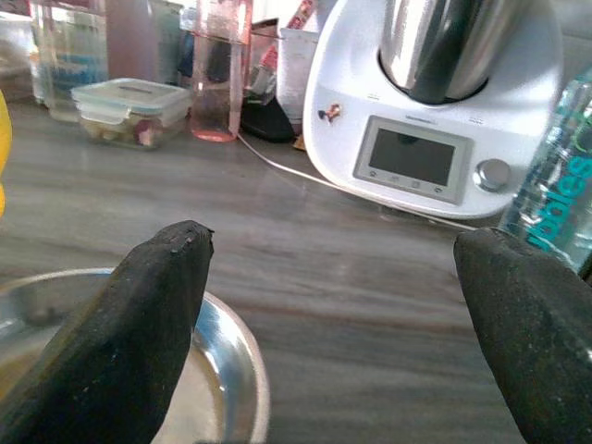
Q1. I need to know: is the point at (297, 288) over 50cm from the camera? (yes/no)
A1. no

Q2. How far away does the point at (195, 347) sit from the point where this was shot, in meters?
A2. 0.194

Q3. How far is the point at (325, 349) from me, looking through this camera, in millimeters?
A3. 230

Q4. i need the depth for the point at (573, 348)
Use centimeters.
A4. 5.9

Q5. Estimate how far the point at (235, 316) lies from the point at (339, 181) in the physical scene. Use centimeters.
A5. 26.0

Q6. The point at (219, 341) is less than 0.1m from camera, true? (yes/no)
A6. no

